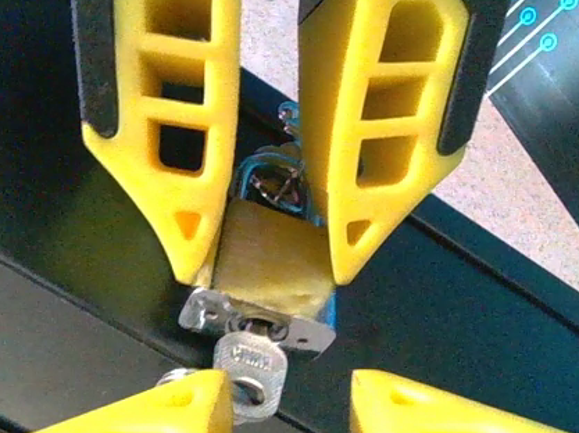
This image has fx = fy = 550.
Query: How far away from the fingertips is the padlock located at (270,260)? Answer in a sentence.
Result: It measures 27mm.
